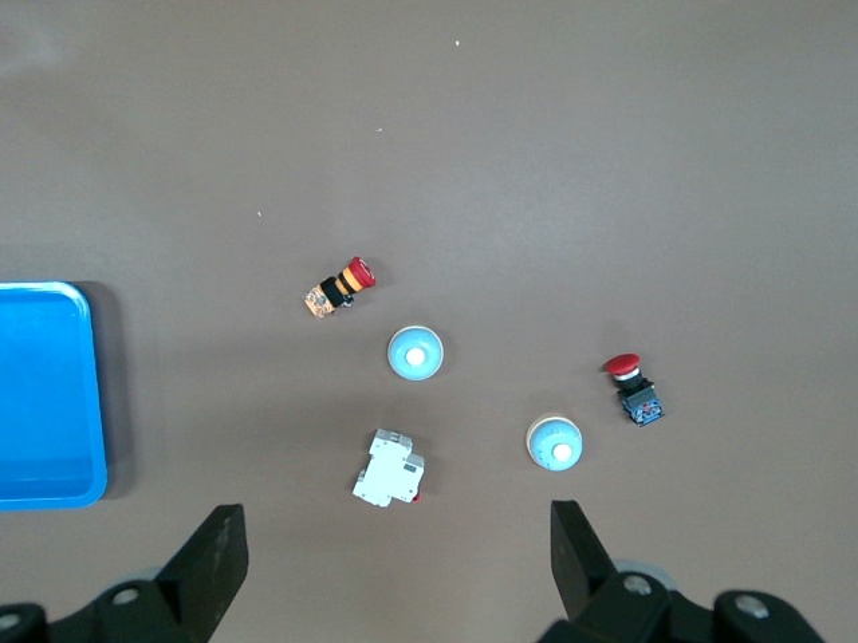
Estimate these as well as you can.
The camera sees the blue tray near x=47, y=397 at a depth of 61.3 cm.
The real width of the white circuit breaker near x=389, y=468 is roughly 6.2 cm.
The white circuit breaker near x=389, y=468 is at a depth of 58.6 cm.
